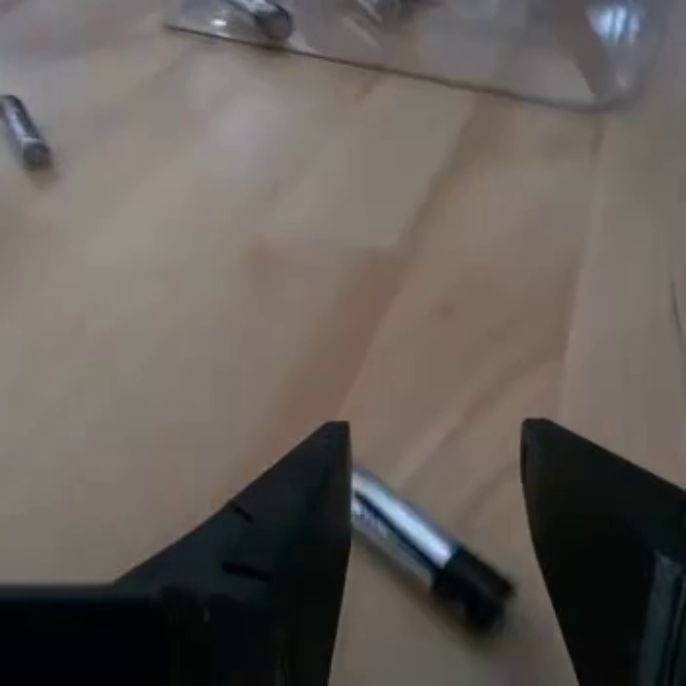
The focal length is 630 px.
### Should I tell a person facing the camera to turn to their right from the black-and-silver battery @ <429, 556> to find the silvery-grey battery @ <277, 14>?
Yes

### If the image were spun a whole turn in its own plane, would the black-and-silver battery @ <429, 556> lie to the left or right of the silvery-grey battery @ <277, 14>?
Right

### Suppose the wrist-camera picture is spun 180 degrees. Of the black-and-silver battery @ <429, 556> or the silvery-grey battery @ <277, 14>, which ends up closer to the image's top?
The black-and-silver battery

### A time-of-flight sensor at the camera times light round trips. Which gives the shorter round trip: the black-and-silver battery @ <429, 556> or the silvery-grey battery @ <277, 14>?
The black-and-silver battery

